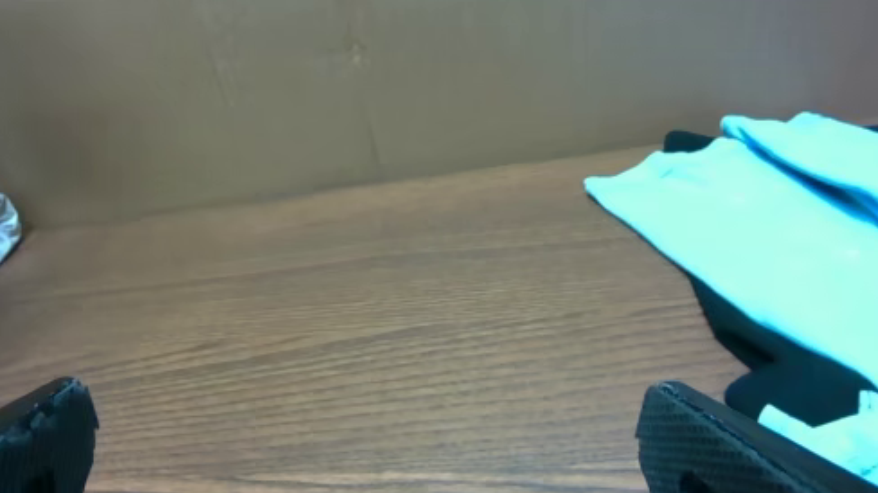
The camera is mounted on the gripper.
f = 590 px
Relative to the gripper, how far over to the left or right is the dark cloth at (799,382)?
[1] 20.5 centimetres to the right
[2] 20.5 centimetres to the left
[1] 20.5 centimetres to the right
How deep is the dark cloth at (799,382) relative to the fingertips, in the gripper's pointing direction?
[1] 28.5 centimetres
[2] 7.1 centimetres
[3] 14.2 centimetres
[3] 14.2 centimetres
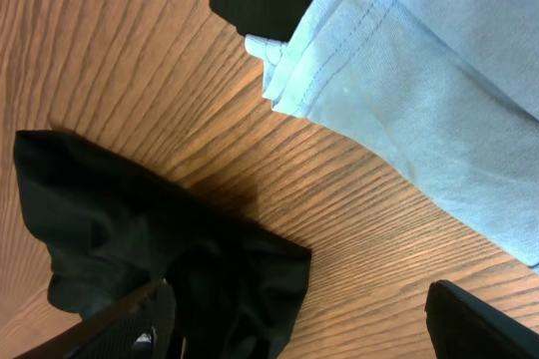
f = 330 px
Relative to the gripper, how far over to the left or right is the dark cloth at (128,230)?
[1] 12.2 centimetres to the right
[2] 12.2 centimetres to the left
[2] 12.2 centimetres to the left
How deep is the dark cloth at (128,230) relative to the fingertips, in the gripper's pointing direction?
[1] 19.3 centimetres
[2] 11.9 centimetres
[2] 11.9 centimetres
